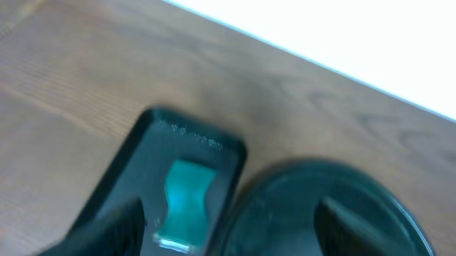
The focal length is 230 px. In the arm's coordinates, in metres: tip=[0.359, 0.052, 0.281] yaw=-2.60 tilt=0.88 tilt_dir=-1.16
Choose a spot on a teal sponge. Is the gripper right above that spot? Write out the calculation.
Teal sponge: pixel (187, 200)
Where the gripper would land: (199, 224)
Error right in the picture ≈ -0.020 m
Error up in the picture ≈ 0.032 m
Picture right, in the arm's axes = (cos(yaw), sin(yaw)) = (cos(-2.60), sin(-2.60)) = (-0.857, -0.516)
Picture up, in the arm's axes = (-sin(yaw), cos(yaw)) = (0.516, -0.857)
Move = error right * picture right + error up * picture up = -0.020 * (-0.857, -0.516) + 0.032 * (0.516, -0.857) = (0.034, -0.017) m
Goal = tip + move = (0.359, 0.052) + (0.034, -0.017) = (0.393, 0.035) m
Distance to move = sqrt(0.034^2 + (-0.017)^2) = 0.038 m
Lined up (within 0.02 m)? 0.038 >= 0.02, so no
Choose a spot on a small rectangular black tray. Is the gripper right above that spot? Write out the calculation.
Small rectangular black tray: pixel (154, 131)
Where the gripper would land: (199, 224)
Error right in the picture ≈ -0.087 m
Error up in the picture ≈ 0.150 m
Picture right, in the arm's axes = (cos(yaw), sin(yaw)) = (cos(-2.60), sin(-2.60)) = (-0.857, -0.516)
Picture up, in the arm's axes = (-sin(yaw), cos(yaw)) = (0.516, -0.857)
Move = error right * picture right + error up * picture up = -0.087 * (-0.857, -0.516) + 0.150 * (0.516, -0.857) = (0.152, -0.084) m
Goal = tip + move = (0.359, 0.052) + (0.152, -0.084) = (0.511, -0.032) m
Distance to move = sqrt(0.152^2 + (-0.084)^2) = 0.174 m
Lined up (within 0.02 m)? 0.174 >= 0.02, so no
